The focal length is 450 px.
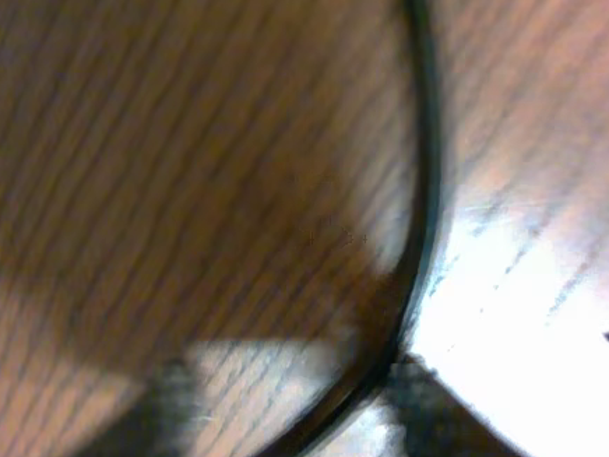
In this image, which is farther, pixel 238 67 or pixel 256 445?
pixel 256 445

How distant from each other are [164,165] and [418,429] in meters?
0.062

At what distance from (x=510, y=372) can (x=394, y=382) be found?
28mm

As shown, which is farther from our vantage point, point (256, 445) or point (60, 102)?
point (256, 445)

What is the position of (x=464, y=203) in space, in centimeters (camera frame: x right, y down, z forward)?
(2.9, -0.5, 8.5)

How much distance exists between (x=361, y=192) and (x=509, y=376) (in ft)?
0.175

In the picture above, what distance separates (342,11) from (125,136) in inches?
1.66

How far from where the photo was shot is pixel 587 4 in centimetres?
7.4

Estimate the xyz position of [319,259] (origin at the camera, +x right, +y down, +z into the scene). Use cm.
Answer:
(0.3, 0.6, 8.7)

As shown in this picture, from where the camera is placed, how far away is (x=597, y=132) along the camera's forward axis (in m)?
0.082

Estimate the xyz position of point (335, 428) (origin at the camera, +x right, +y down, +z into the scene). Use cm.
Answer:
(0.7, 4.5, 10.1)

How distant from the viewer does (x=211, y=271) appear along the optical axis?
0.087 metres

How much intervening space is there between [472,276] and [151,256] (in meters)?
0.062

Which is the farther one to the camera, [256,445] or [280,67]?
[256,445]

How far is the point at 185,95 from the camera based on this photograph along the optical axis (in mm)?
76

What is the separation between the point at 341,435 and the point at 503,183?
64 millimetres

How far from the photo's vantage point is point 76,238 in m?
0.084

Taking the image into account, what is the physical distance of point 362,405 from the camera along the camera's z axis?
0.327ft

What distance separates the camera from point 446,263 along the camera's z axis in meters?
0.089

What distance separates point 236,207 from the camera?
0.273 ft

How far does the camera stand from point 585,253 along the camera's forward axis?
89 mm
